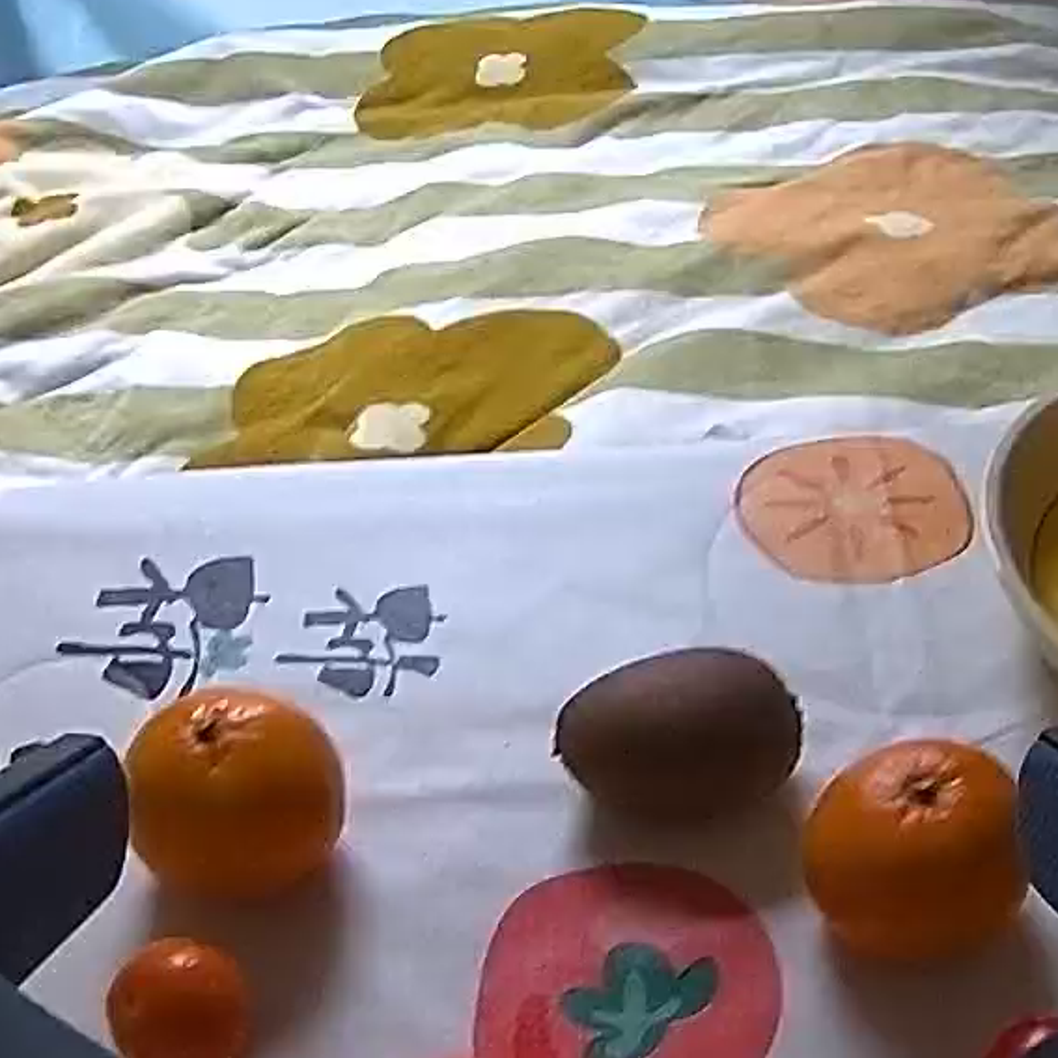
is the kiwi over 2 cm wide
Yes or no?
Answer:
yes
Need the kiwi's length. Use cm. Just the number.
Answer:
6.7
